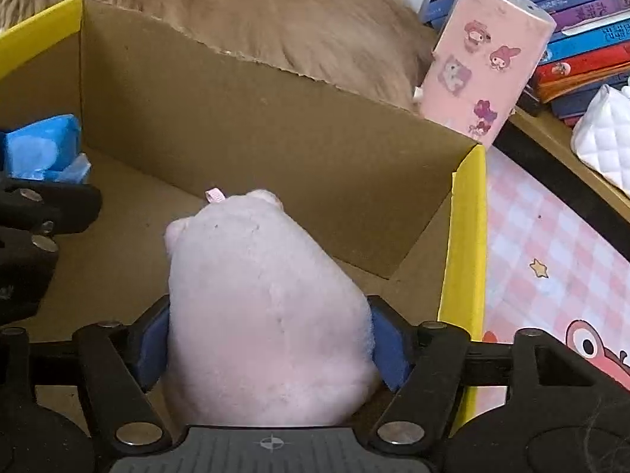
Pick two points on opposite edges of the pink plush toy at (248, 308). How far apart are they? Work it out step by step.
True size ~ 5.5 cm
Endpoints: (170, 308), (369, 308)
Apparent size = 369 - 170 = 199 px
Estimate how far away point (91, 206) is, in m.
0.147
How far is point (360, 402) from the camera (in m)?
0.115
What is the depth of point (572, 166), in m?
0.391
